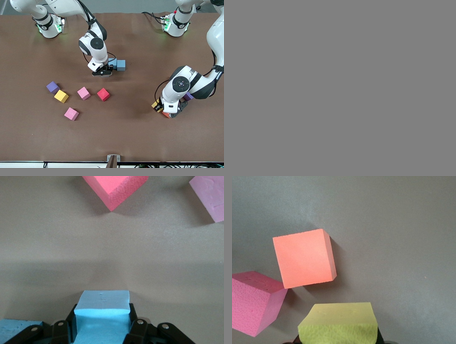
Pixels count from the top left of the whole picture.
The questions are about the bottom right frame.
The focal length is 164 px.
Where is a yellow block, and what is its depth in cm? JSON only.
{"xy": [338, 339], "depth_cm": 12.4}
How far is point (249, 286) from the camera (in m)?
0.194
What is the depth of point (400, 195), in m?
0.241
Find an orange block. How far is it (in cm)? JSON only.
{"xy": [304, 258], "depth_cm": 19.1}
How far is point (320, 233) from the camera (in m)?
0.188
